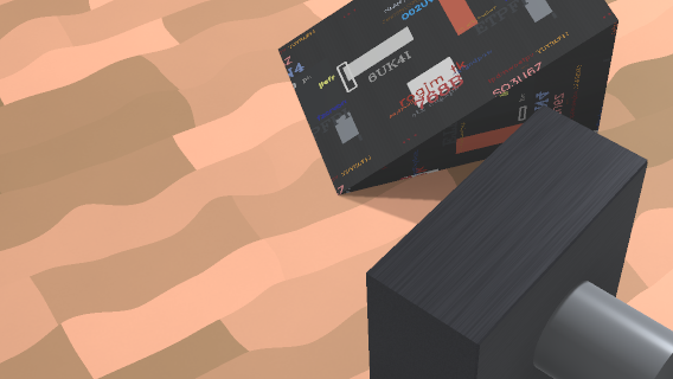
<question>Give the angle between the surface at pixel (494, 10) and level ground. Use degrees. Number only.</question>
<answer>27</answer>
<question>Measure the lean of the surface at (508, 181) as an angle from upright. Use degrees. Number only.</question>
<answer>90</answer>
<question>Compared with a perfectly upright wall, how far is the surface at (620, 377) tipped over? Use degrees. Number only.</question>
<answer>40</answer>
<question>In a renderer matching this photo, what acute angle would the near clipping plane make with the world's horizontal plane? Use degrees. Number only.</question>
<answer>43</answer>
